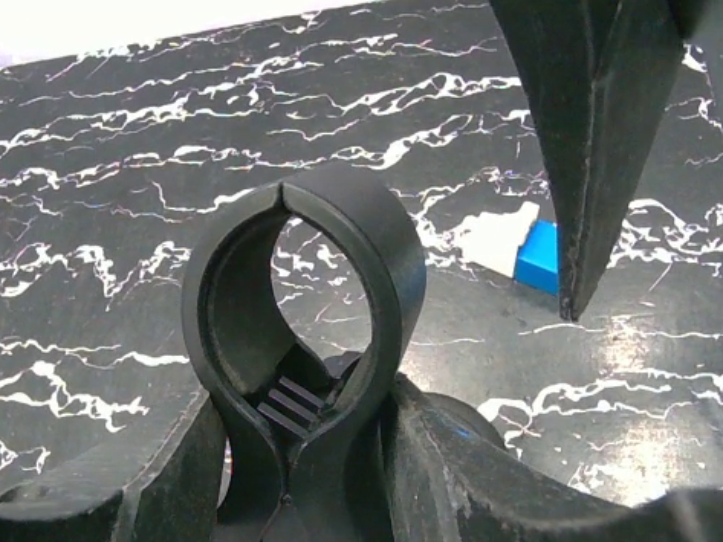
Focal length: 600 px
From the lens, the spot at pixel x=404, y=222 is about 0.12 m away.
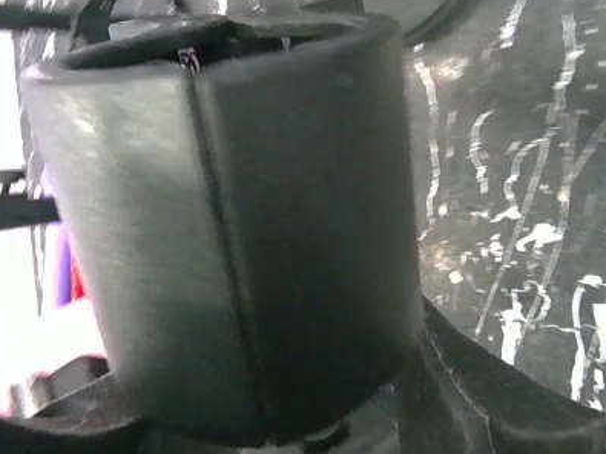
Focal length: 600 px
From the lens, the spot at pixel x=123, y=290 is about 0.07 m away.
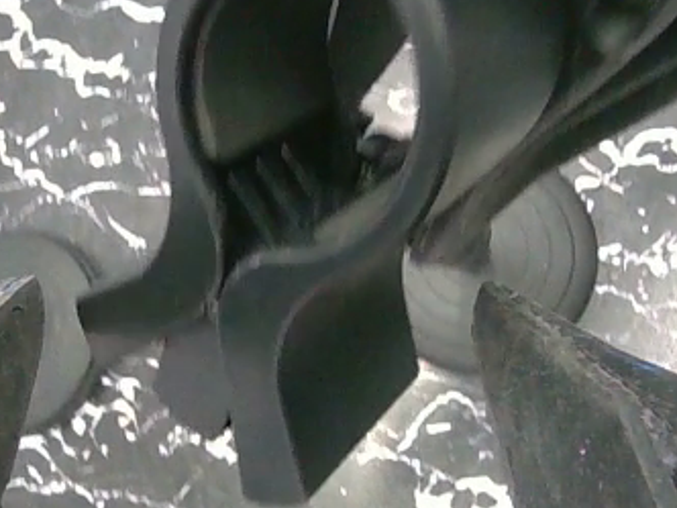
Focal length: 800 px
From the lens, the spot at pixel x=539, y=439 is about 0.12 m away.
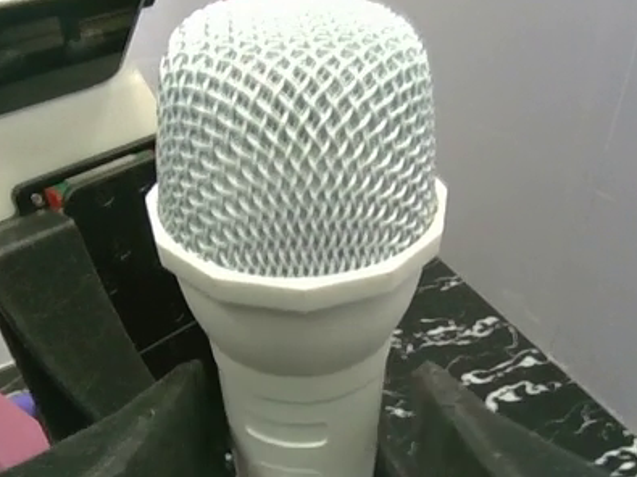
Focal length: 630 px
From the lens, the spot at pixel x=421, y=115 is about 0.10 m away.
